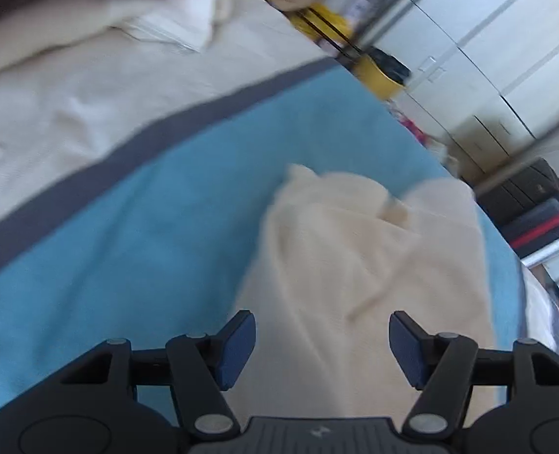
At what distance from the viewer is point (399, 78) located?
1.38m

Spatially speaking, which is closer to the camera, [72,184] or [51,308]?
[51,308]

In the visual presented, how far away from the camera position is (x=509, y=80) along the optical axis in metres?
1.46

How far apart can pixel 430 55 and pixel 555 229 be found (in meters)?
1.01

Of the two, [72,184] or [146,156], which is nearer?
[72,184]

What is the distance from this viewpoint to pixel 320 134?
0.42 meters

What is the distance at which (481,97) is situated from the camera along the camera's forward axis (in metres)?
1.58

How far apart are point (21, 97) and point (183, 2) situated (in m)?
0.21

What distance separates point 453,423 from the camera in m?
0.06

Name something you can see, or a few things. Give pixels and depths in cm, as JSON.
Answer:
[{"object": "black suitcase", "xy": [534, 209], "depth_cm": 106.6}]

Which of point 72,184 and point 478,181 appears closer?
point 72,184

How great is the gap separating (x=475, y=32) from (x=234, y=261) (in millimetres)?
1736

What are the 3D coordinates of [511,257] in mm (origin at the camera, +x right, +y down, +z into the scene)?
(423, 54, 572)

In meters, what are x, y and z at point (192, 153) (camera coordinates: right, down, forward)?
(-0.072, -0.060, 0.290)

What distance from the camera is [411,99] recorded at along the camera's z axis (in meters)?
1.71

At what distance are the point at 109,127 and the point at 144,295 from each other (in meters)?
0.13

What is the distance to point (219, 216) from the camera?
274 millimetres

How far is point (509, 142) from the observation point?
5.521 feet
